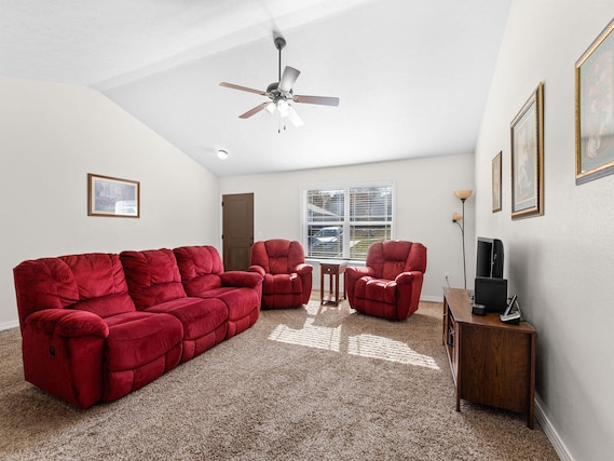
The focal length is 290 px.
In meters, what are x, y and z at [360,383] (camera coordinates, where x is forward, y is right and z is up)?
(2.18, 0.40, -1.15)

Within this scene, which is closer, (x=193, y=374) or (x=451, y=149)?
(x=193, y=374)

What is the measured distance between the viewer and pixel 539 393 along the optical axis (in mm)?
1843

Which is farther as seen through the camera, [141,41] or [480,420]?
[141,41]

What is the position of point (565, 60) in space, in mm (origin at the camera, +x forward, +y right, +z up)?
(1506, 1334, 874)

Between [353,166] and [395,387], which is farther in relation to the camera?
[353,166]

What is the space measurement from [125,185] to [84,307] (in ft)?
9.28

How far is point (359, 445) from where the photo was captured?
156cm

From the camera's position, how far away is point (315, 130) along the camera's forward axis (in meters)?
4.31

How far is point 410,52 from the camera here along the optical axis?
2841 mm

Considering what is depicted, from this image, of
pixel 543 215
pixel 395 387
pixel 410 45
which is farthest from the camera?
pixel 410 45

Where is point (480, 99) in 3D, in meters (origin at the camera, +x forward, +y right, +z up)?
(3.41, 2.03, 1.53)

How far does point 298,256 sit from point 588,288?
141 inches

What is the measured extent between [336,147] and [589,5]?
353 cm

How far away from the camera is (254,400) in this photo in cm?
197

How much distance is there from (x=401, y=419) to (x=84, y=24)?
3907mm

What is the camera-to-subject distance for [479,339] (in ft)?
5.88

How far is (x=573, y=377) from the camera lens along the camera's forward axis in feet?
4.63

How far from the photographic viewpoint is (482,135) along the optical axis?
12.1ft

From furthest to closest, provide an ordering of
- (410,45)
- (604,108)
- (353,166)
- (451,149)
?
(353,166)
(451,149)
(410,45)
(604,108)

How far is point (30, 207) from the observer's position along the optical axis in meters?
3.53

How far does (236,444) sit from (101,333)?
1.13 meters

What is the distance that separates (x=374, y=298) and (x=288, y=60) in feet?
9.61
